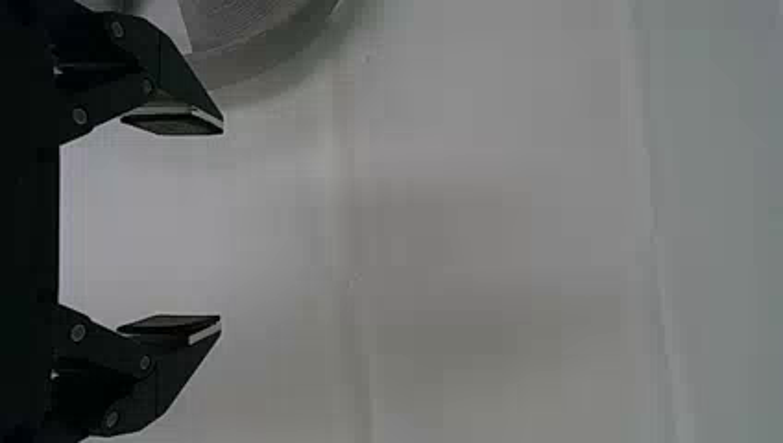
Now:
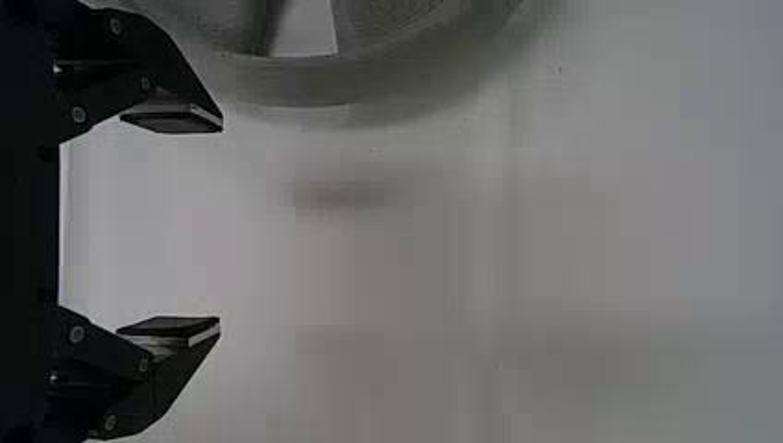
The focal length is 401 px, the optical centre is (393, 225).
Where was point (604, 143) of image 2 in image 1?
[405, 112]
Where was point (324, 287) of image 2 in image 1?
[205, 237]
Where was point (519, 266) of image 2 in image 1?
[354, 205]
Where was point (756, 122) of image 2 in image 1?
[502, 93]
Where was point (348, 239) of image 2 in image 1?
[220, 198]
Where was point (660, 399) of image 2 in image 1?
[458, 285]
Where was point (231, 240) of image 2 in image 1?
[119, 209]
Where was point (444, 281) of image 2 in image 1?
[300, 222]
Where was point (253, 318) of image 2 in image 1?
[148, 270]
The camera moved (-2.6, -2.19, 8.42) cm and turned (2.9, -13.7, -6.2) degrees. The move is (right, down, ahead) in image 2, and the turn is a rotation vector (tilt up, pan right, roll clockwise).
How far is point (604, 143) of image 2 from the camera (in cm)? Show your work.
In image 1: (405, 112)
Lens distortion: small
Without the rotation = (405, 112) rotated by (-2.9, 13.7, 6.2) degrees = (514, 137)
Parallax in x = 514 - 604 = -90 px
Pixels from centre = 514 - 393 = 121 px
Depth = (focal length * move right - pixels from centre * move ahead) / parallax = (401 * (-2.6) - 121 * 8.42) / (-90) = (-1042.6 - 1018.82) / (-90) = -2061.42 / (-90) = 22.9 cm
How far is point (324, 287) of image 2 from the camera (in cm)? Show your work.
In image 1: (205, 237)
Lens distortion: small
Without the rotation = (205, 237) rotated by (-2.9, 13.7, 6.2) degrees = (310, 242)
Parallax in y = 242 - 287 = -45 px
Pixels from centre = 242 - 225 = 17 px
Depth = (focal length * move down - pixels from centre * move ahead) / parallax = (401 * (-2.19) - 17 * 8.42) / (-45) = (-878.19 - 143.14) / (-45) = -1021.33 / (-45) = 22.7 cm
